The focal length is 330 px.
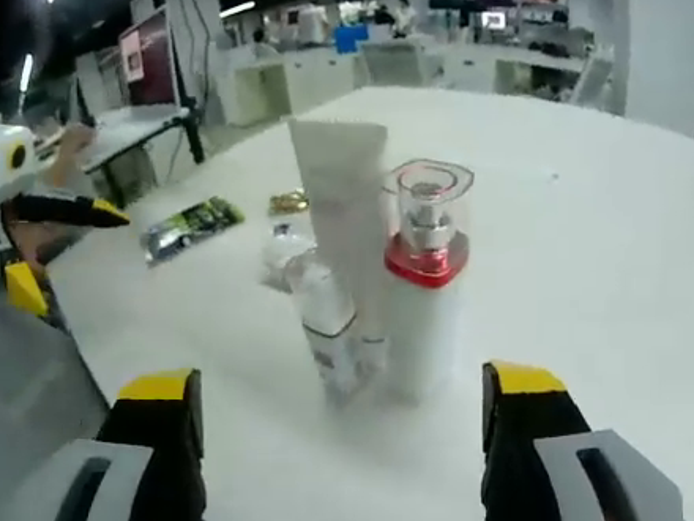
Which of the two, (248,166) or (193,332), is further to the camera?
(248,166)

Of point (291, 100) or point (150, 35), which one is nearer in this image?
point (150, 35)

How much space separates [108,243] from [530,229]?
654mm

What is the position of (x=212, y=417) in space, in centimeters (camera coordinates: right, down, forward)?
(-10.8, 13.1, 23.6)

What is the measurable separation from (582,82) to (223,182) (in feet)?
5.570

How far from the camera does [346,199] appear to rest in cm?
17.6

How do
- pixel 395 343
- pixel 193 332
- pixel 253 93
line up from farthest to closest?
pixel 253 93
pixel 193 332
pixel 395 343

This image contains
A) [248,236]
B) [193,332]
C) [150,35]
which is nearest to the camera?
[193,332]

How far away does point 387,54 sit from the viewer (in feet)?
5.794

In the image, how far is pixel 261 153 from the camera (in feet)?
2.267

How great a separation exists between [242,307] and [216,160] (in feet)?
1.639

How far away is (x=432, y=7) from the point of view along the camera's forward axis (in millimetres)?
4014

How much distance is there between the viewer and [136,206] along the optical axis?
22.79 inches

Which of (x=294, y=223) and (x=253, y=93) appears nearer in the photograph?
(x=294, y=223)

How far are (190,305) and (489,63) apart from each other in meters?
2.344

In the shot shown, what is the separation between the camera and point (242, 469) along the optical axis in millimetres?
201

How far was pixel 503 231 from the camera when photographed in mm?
373

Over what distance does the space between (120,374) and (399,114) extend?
0.808m

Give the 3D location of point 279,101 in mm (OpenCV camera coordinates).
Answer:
(-736, -1720, 3308)

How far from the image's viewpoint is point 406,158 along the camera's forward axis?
22.45 inches

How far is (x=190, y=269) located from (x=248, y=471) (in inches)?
10.74

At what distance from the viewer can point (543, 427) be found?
6.9 centimetres

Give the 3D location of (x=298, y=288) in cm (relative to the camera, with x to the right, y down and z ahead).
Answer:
(-2.6, 1.5, 18.1)
